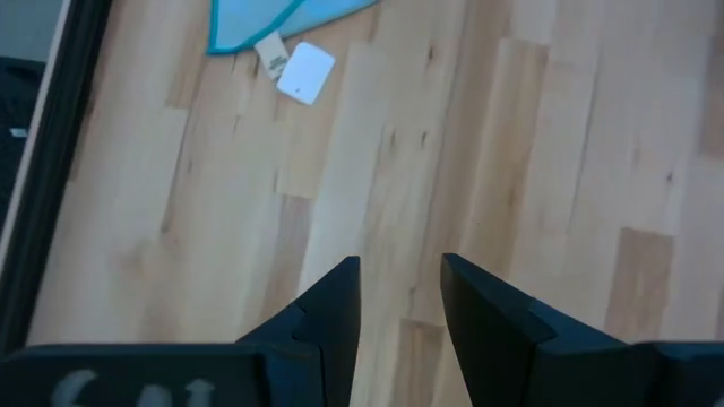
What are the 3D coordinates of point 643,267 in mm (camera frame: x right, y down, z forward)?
(237, 51, 310)

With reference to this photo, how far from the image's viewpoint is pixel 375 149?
32.2 centimetres

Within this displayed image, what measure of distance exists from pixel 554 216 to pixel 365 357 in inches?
7.97

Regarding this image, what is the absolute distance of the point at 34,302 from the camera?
12.59 inches

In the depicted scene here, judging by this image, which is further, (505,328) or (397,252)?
(397,252)

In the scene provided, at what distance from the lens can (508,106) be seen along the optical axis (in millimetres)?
322

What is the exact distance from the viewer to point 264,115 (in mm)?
327

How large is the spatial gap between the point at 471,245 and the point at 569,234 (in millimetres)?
85

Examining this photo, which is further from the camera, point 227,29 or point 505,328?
point 227,29

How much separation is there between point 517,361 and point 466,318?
2.2 centimetres

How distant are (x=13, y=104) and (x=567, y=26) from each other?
81.8 centimetres

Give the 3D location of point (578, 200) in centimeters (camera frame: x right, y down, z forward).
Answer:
(18.4, -0.6, 31.5)

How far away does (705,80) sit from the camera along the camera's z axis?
1.044 feet

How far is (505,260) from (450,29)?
0.210m

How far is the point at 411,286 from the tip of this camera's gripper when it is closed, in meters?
0.212

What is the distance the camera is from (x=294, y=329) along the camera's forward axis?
0.063m

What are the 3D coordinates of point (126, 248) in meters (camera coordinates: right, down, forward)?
(-0.212, 0.036, 0.322)

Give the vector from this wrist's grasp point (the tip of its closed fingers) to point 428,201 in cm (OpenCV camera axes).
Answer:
(4.4, -2.4, 20.9)

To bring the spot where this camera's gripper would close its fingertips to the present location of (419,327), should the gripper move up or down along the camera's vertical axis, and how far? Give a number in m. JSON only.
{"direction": "down", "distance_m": 0.083}

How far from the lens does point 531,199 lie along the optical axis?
316 mm

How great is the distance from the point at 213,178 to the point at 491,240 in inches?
9.83

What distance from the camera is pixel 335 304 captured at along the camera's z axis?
7.3cm

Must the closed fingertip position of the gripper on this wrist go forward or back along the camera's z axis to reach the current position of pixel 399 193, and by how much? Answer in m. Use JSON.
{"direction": "forward", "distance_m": 0.210}

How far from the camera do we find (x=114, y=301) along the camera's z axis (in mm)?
319
